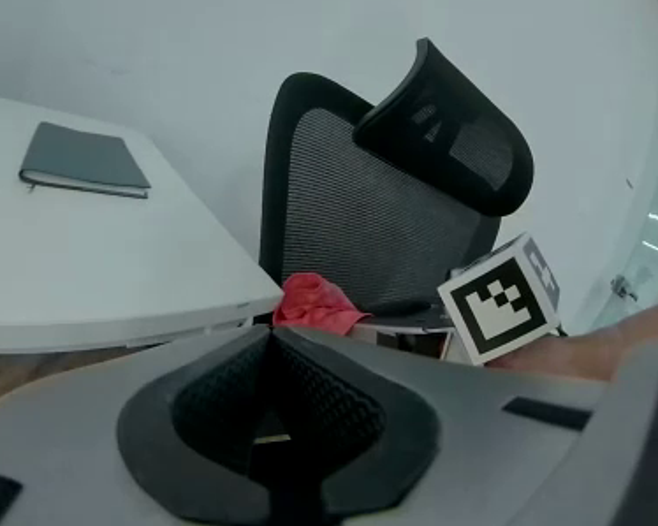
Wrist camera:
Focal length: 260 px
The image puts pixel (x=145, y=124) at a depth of 52cm.
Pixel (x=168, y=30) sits 42cm from the camera.
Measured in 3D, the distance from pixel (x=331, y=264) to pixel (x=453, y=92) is 30cm.
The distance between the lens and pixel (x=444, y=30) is 53cm.
